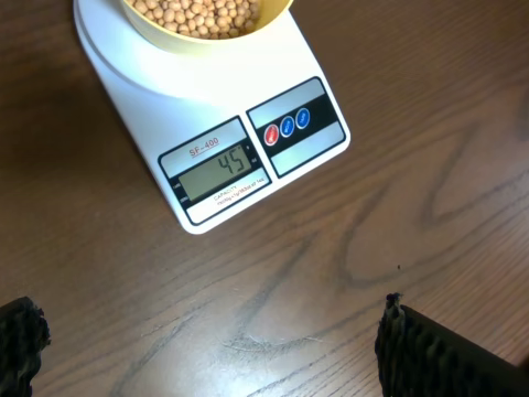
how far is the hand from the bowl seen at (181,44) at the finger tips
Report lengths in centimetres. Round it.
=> approximately 16 centimetres
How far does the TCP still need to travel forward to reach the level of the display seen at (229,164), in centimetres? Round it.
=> approximately 17 centimetres
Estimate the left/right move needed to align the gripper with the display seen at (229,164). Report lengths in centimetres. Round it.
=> 1 centimetre right
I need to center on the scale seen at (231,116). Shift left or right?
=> right
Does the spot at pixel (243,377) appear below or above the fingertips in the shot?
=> below
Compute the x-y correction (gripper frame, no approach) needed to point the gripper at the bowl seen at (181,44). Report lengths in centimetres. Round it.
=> left by 2 centimetres, then up by 6 centimetres
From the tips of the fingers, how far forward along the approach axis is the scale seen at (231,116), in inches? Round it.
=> approximately 7 inches
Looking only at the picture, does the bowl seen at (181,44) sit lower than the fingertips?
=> no
